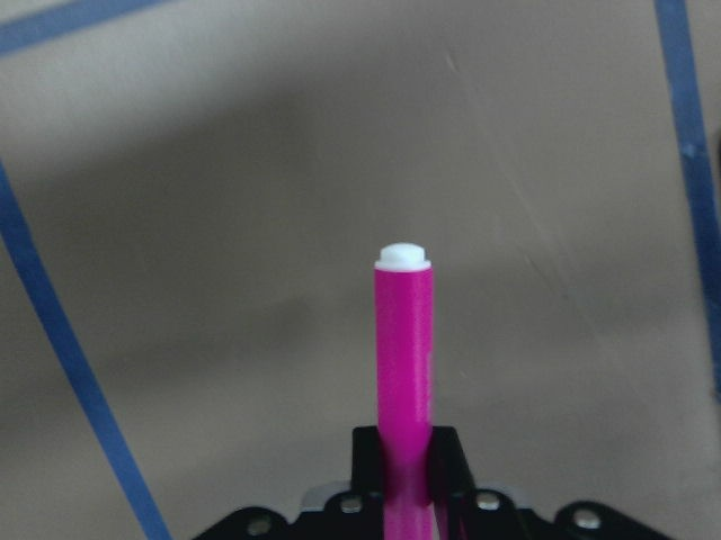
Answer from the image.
Where along the depth axis is point column 201, row 282, counting from the camera?
Answer:
191 mm
dist point column 201, row 282 to point column 3, row 214?
Answer:
74 mm
does point column 222, row 177 sit further than 400 mm away from the lens
(yes/no)
Answer:
no
Need depth of point column 450, row 370 from the camera.
Answer:
197 mm
